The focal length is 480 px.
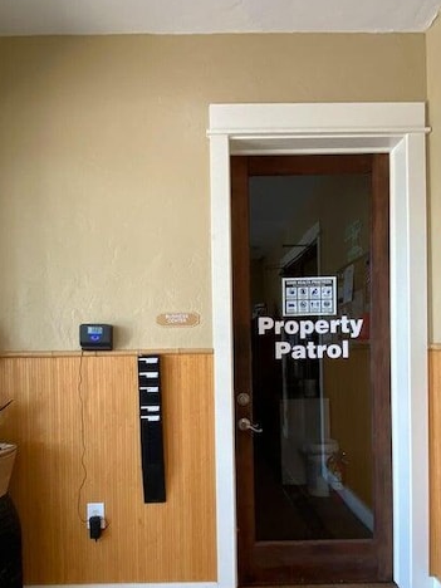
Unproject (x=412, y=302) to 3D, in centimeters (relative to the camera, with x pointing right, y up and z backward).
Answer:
(93, -6, -236)

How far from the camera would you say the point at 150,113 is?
2450 millimetres

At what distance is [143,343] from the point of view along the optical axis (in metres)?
2.31

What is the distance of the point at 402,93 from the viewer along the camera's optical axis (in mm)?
2500

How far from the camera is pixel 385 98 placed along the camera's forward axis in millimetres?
2495

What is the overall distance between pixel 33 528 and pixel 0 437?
47cm

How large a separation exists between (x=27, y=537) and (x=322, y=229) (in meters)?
2.16

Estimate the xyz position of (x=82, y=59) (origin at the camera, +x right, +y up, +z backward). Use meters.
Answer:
(-0.67, 1.10, -2.47)

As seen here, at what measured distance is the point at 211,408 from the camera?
228cm

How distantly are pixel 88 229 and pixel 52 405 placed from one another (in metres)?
0.88

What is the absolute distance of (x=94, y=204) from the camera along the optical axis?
2389mm

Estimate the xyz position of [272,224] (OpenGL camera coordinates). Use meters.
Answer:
(0.26, 0.34, -2.55)

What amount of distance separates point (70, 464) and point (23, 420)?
32 centimetres

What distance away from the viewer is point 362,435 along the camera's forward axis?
2458mm

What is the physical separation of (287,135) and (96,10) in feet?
3.33

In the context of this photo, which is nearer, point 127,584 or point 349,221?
point 127,584

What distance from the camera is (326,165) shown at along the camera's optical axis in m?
2.59

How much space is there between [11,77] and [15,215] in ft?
2.16

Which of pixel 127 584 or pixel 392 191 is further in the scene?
pixel 392 191

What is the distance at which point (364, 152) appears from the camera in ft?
8.49
